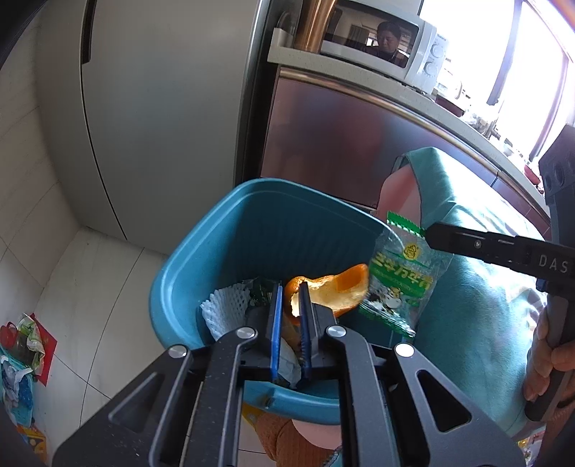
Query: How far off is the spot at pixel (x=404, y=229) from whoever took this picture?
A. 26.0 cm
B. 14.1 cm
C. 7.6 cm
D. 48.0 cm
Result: B
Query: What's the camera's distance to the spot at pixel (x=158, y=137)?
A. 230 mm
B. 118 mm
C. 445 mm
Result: C
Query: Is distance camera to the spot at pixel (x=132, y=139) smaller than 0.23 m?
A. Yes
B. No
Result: B
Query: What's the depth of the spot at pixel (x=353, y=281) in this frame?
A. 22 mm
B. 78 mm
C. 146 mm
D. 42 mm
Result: C
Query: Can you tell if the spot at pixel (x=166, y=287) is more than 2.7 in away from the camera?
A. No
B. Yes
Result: B
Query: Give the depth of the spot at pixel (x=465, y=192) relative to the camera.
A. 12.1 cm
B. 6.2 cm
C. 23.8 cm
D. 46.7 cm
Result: C
